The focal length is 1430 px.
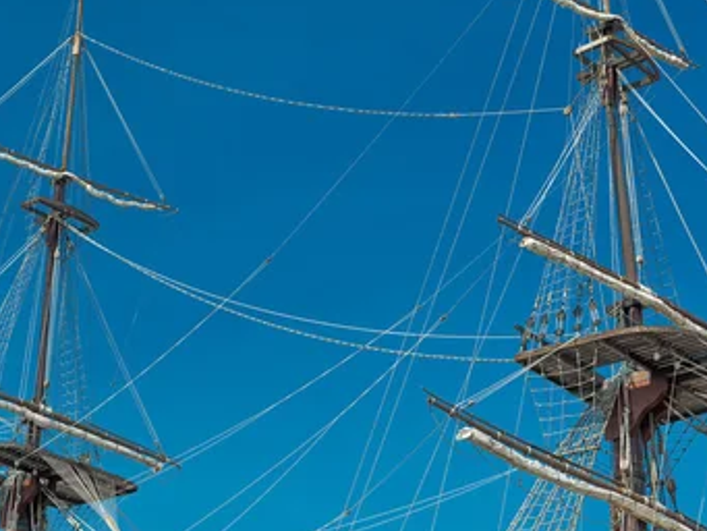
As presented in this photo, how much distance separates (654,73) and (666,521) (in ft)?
44.5

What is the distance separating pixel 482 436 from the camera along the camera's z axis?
3230 centimetres

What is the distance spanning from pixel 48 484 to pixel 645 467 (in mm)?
23063

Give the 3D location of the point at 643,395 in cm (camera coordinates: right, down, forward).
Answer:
(723, 323, 3582)

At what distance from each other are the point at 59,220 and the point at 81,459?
10.1 metres

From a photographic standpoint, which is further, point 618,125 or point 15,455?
point 15,455

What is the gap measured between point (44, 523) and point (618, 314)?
23.1 meters

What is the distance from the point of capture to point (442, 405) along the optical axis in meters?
32.2

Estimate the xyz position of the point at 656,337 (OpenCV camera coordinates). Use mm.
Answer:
(7365, 1745, 35036)

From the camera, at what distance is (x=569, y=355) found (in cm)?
3605

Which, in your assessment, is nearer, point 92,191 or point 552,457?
point 552,457

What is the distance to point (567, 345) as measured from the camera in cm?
3530

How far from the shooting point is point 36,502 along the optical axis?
49.3 m

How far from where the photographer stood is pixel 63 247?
54628 mm

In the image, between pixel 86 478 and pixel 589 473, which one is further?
pixel 86 478

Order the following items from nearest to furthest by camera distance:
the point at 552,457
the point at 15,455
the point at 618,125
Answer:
the point at 552,457 < the point at 618,125 < the point at 15,455

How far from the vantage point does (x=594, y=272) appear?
3563cm

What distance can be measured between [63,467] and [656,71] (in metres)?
23.8

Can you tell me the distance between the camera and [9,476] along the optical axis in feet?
161

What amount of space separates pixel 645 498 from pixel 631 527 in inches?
31.2

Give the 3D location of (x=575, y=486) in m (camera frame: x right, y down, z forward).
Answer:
(5.17, 5.15, 33.43)

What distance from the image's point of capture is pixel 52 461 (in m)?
48.8

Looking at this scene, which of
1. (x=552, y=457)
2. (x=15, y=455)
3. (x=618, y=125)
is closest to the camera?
(x=552, y=457)
